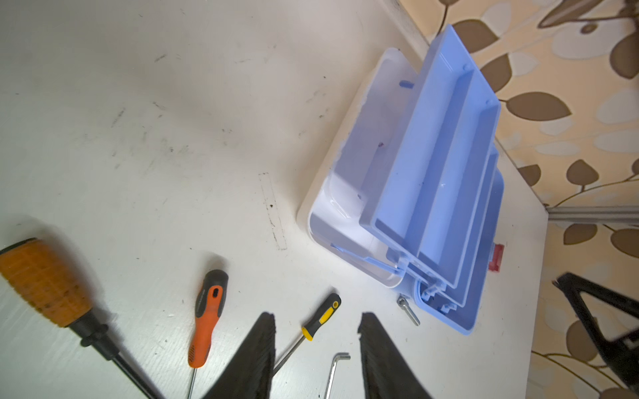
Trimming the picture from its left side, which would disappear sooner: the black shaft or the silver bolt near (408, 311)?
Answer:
the black shaft
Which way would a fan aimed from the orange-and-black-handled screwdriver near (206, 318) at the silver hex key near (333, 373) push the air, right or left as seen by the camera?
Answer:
right
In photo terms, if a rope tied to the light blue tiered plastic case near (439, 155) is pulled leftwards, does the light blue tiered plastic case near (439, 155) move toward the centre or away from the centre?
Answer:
toward the centre
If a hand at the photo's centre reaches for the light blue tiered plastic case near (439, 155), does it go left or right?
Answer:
right
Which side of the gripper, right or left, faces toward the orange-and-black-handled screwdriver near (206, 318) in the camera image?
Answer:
left
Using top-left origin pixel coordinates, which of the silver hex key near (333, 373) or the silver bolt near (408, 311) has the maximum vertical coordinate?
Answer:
the silver hex key
